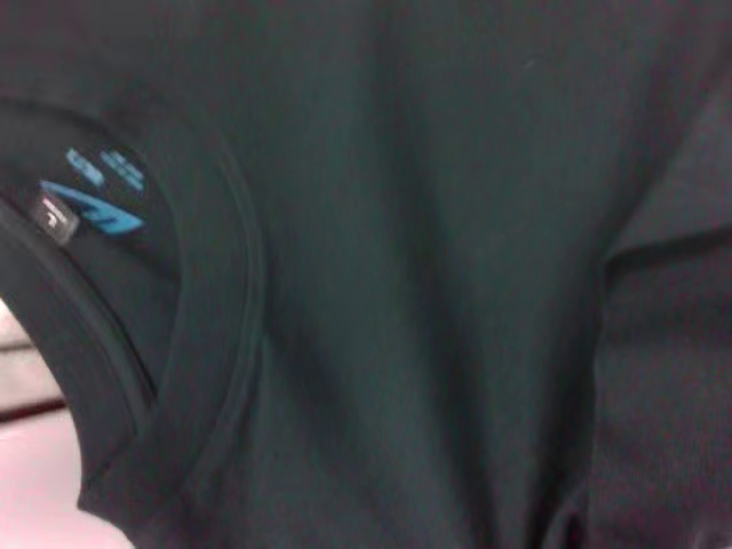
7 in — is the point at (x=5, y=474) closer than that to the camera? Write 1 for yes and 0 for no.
0
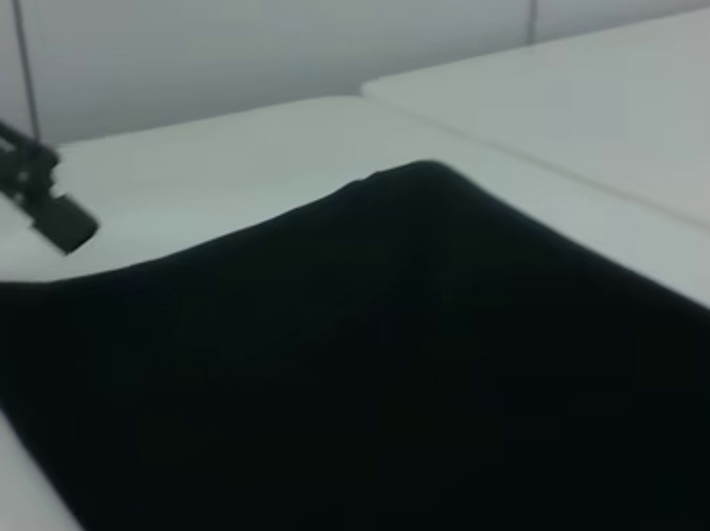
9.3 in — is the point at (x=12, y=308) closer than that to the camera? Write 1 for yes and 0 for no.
0
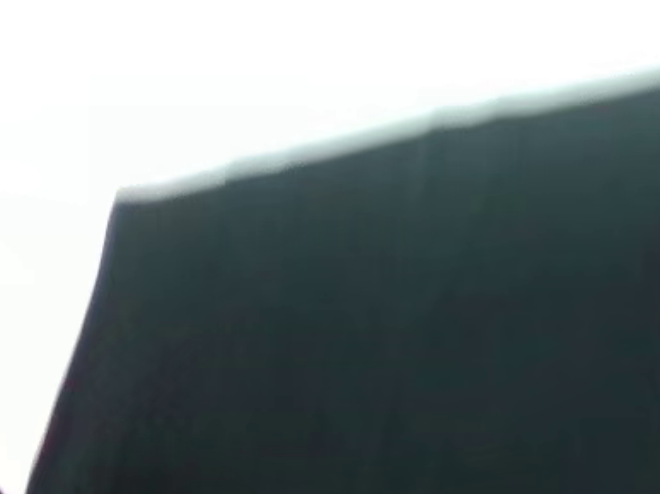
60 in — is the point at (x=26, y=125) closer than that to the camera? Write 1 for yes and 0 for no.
1
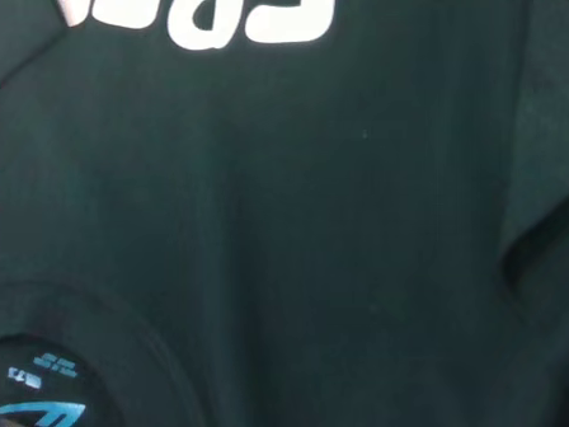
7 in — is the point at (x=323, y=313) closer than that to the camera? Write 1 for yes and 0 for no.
0
